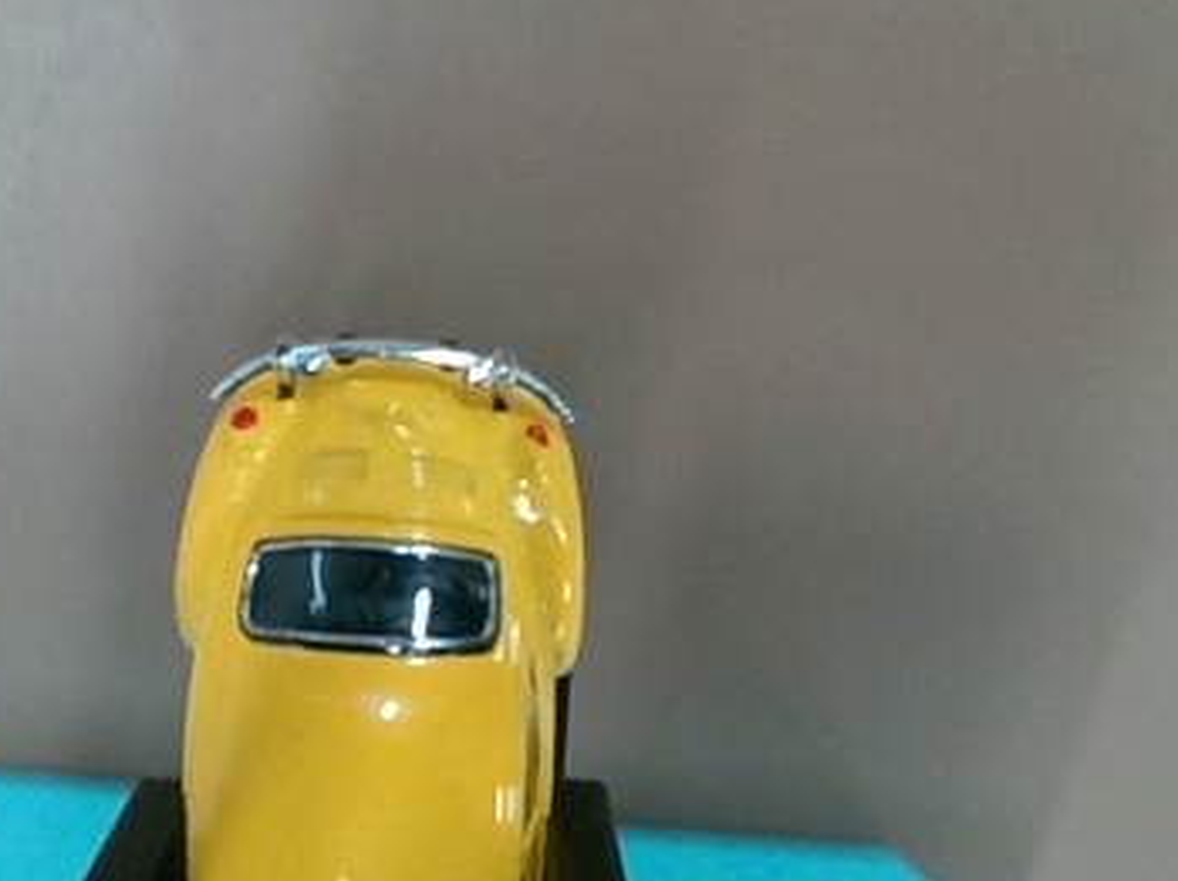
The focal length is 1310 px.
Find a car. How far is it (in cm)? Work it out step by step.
Location: (383, 514)
Edges: (186, 743), (558, 751)
Apparent size = sqrt((558 - 186)^2 + (751 - 743)^2) = 372 px
True size: about 4.0 cm
Distance from the camera = focal length * true size / apparent size = 1310 * 4.0 / 372 = 14.1 cm
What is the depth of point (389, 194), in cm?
31.9
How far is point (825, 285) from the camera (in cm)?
34.6
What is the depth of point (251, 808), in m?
0.133
